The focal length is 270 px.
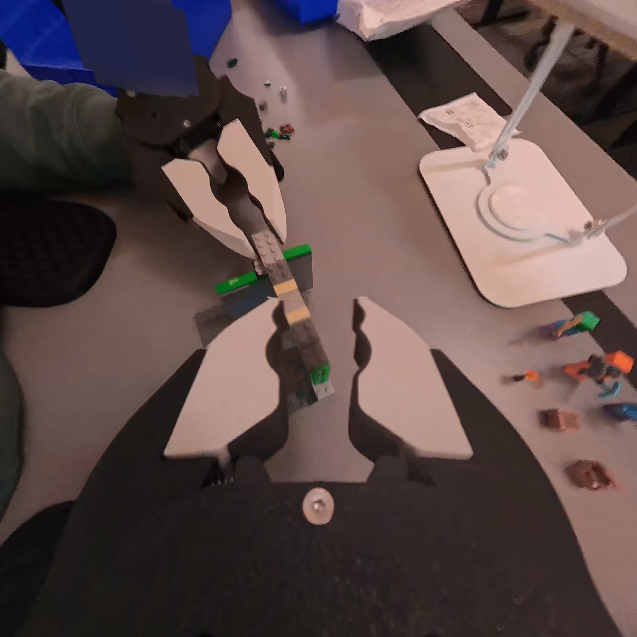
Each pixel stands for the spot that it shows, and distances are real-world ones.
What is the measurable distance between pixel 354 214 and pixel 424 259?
0.10 meters

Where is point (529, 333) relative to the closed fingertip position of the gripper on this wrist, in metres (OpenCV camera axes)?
(0.209, 0.023, 0.121)

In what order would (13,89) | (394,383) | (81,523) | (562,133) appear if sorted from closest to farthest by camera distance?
(81,523) → (394,383) → (13,89) → (562,133)

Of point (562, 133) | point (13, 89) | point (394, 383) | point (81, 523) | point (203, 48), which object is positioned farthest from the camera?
point (203, 48)

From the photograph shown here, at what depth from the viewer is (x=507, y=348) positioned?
0.26m

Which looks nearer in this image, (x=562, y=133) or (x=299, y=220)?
(x=299, y=220)

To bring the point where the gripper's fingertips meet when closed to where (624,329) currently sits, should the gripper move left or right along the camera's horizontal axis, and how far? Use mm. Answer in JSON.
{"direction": "right", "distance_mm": 304}

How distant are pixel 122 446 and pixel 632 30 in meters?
0.33

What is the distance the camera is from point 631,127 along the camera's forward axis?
4.132 ft

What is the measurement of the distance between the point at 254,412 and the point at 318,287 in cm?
22.3

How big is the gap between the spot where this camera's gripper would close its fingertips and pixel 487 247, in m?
0.25

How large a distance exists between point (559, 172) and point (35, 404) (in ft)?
2.07

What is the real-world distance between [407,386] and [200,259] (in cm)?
28.5

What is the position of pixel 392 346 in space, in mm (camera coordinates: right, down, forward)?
(26, 10, 95)

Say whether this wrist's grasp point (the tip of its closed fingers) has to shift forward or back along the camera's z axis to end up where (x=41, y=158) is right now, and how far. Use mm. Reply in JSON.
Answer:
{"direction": "forward", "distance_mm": 133}

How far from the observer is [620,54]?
1.61 metres

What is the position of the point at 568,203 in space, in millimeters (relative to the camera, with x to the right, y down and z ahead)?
(297, -136, 317)

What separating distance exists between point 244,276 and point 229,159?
0.282 ft

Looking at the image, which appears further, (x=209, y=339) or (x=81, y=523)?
(x=209, y=339)

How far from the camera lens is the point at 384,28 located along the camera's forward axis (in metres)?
0.37

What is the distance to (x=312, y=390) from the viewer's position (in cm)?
24.4

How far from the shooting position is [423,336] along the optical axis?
0.868ft

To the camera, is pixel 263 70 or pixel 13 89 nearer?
pixel 13 89

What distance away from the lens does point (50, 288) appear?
0.879 ft

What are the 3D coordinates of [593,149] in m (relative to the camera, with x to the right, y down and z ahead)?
(0.366, -0.225, 0.356)

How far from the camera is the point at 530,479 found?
0.06 metres

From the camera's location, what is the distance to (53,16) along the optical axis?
1.234 feet
